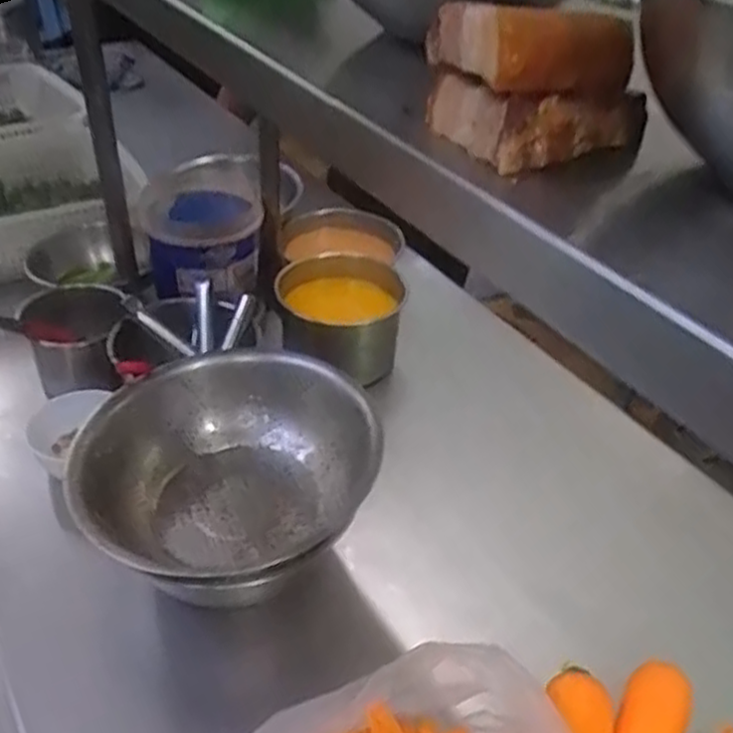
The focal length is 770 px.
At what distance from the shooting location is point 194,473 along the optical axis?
736 millimetres

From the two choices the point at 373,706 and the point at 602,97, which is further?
the point at 373,706

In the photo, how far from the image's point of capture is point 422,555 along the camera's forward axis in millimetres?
732

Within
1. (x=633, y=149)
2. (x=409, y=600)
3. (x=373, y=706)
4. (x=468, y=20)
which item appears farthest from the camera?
(x=409, y=600)

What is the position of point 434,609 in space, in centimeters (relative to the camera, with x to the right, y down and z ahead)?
(6.3, 22.6, 70.5)

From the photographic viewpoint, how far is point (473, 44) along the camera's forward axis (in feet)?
0.91

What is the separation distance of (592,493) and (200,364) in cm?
41.8

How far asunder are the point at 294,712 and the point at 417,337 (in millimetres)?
579

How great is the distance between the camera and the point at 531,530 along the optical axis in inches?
29.91

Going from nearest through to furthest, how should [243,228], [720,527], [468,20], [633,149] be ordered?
[468,20]
[633,149]
[720,527]
[243,228]

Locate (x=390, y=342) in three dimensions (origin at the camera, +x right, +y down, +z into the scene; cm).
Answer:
(2.9, -2.9, 94.9)

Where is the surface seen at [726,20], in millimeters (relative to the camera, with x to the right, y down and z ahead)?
(113, -108, 244)

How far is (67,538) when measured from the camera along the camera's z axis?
848 millimetres

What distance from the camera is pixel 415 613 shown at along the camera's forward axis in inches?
27.58

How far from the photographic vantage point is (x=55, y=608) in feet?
2.96

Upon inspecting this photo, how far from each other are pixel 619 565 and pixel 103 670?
0.61 meters

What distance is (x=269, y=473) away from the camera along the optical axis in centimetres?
73.9

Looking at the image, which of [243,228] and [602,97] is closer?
[602,97]

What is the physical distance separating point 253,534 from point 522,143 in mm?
488

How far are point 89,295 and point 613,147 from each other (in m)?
0.80

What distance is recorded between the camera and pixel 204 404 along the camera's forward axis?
0.76 metres

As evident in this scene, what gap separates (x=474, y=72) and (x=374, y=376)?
687 millimetres

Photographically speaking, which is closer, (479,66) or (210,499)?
(479,66)
